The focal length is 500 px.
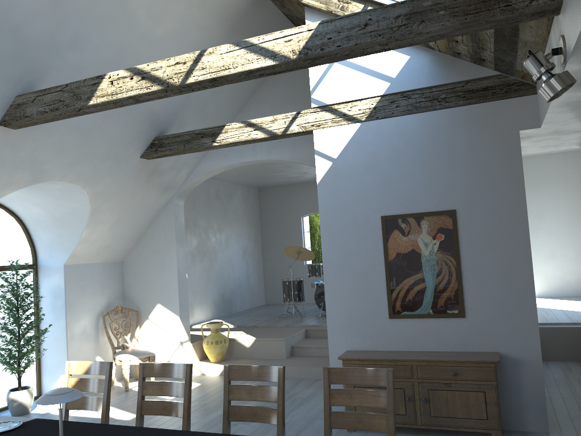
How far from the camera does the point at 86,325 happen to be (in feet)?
23.6

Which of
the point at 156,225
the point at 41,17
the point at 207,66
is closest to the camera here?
the point at 207,66

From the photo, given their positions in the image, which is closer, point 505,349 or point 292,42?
point 292,42

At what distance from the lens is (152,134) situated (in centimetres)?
626

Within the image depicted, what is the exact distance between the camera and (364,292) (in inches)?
206

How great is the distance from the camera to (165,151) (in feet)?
20.5

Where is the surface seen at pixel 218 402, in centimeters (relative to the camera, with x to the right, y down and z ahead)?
(-89, 226, 620)

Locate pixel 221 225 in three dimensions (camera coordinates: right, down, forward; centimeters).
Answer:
(-150, 15, 1101)

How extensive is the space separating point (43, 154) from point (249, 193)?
7.36m

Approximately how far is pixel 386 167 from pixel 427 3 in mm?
2198

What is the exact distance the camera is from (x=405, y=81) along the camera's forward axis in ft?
16.9

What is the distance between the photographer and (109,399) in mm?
3956

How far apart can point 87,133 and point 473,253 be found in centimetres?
419

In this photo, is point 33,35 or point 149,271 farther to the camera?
point 149,271

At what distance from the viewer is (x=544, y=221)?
10.4 metres

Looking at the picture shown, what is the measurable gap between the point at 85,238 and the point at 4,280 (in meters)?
1.10

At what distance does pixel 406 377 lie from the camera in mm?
4723

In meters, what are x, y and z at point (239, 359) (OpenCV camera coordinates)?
(-0.79, 2.21, 7.89)

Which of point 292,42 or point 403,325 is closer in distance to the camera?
point 292,42

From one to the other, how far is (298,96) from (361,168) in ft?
7.00

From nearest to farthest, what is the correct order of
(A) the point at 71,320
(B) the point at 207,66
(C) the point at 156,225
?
1. (B) the point at 207,66
2. (A) the point at 71,320
3. (C) the point at 156,225

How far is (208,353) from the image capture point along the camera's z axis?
25.3 feet

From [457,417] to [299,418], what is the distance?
1.69m
